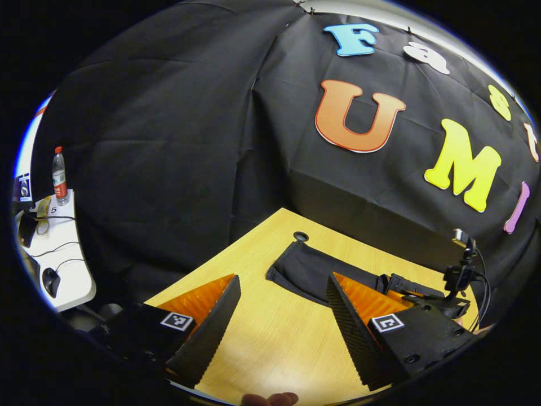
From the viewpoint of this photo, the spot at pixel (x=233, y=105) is 57.8 cm away.
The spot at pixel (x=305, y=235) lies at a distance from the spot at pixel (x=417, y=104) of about 68.1 cm.
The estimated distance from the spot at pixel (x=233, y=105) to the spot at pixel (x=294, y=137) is 27.6 cm.
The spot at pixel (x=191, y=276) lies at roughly 31.6 cm from the camera.
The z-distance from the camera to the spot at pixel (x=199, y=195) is 68.8 cm.
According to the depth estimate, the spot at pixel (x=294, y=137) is 60.7 cm from the camera.
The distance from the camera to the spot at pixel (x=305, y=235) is 57.6 cm.
